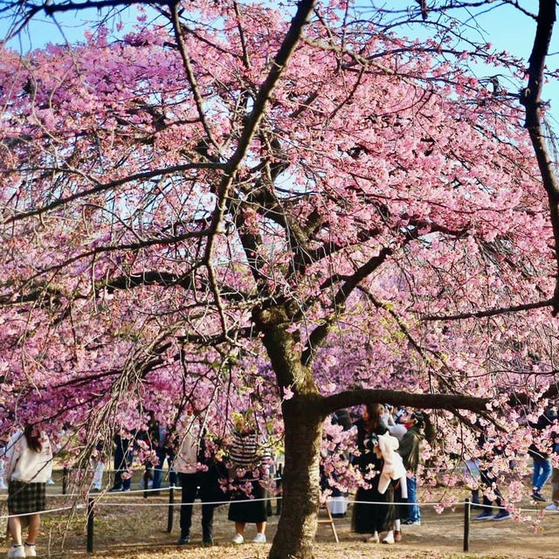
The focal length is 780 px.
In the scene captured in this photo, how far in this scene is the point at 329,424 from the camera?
10.7m

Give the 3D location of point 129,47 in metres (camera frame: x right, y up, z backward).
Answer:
(-1.43, 2.21, -7.43)

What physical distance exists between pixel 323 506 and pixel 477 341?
417 cm

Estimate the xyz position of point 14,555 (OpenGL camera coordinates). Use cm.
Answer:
(-306, -318, -899)

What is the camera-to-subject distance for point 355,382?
17.3 m

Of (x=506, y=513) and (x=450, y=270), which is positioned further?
(x=506, y=513)

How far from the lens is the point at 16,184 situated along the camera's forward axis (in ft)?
24.1

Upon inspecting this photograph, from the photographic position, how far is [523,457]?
28.5ft

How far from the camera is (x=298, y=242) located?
6785mm

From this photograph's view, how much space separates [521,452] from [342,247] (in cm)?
302

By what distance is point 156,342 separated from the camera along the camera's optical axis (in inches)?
268

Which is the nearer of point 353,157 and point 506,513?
point 353,157

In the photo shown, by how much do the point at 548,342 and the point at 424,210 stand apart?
109 inches

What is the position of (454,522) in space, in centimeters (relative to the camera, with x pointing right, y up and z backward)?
(279, -388, -1242)

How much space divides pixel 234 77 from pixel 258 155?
0.76 metres

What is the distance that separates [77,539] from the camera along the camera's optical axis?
1118cm

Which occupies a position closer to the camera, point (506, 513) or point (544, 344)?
point (544, 344)

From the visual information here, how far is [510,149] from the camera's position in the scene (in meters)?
8.88

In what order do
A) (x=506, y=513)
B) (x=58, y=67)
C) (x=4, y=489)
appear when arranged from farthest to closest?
1. (x=4, y=489)
2. (x=506, y=513)
3. (x=58, y=67)

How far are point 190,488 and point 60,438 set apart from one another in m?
1.94

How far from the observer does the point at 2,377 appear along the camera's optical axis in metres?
9.39

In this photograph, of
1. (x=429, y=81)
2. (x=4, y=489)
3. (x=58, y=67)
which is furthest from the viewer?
(x=4, y=489)

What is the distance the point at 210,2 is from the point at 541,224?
3.93m
